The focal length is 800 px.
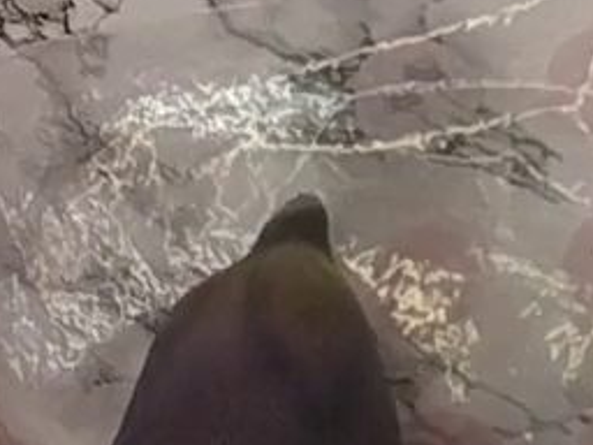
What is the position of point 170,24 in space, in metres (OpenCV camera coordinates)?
(-0.034, -0.051, 0.203)

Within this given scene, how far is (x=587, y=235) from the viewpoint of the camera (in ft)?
0.52

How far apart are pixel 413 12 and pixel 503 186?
0.05 meters

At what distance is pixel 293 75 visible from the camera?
18.8 cm

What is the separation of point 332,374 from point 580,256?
61 mm

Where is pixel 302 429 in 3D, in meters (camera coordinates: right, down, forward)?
(0.000, 0.034, 0.127)

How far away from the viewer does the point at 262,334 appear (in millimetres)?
135

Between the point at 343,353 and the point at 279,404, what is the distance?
0.02 metres

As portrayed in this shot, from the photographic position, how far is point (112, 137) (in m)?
0.20

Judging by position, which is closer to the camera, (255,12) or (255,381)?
(255,381)

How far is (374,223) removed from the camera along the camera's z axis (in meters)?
0.17

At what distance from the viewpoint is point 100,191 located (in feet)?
0.66

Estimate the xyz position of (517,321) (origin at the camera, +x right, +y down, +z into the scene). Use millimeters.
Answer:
(46, 20, 160)

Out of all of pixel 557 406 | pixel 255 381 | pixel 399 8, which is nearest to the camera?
pixel 255 381

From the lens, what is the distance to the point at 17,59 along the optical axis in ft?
0.72

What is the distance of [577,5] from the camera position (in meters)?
0.17

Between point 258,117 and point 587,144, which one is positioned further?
point 258,117

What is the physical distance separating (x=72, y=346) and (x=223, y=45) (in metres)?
0.08

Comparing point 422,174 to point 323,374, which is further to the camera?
point 422,174

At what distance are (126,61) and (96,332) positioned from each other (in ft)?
0.23

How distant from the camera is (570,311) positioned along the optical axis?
156 millimetres

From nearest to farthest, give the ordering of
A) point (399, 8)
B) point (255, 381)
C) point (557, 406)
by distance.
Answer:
1. point (255, 381)
2. point (557, 406)
3. point (399, 8)

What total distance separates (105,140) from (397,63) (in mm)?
77
